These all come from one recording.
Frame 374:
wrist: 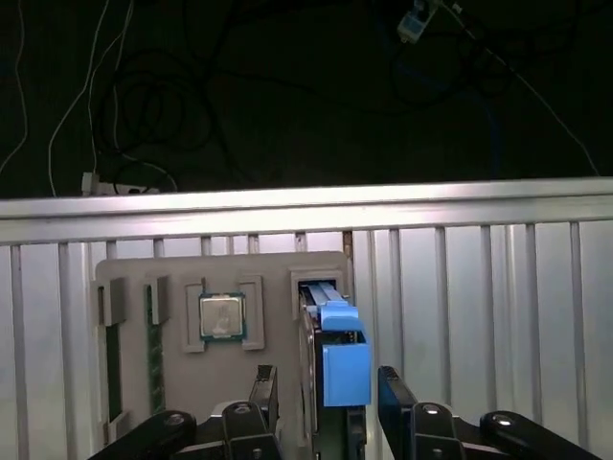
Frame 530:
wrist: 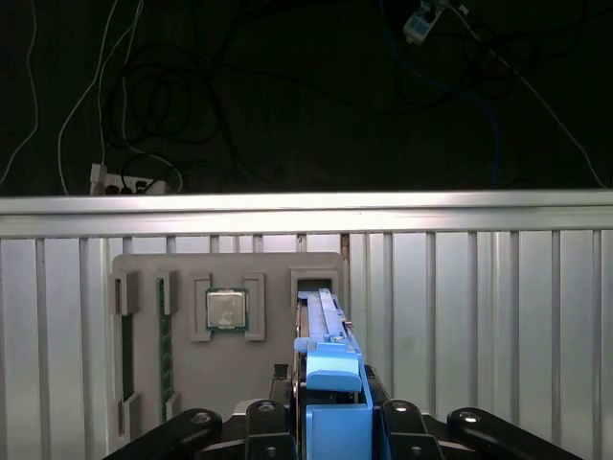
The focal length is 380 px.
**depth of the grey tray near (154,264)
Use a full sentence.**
In this image, the depth of the grey tray near (154,264) is roughly 33.6 centimeters.

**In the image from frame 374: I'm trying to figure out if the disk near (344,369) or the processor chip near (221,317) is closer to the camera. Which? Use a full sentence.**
Comparing the disk near (344,369) and the processor chip near (221,317), the smaller distance from the camera belongs to the disk.

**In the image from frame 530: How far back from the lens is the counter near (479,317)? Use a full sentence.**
Along the camera's viewing axis, the counter near (479,317) is 35.2 centimeters out.

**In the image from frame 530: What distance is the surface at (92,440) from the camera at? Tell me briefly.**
The surface at (92,440) is at a depth of 34.7 centimeters.

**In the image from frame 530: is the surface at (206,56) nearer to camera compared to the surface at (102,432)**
No.

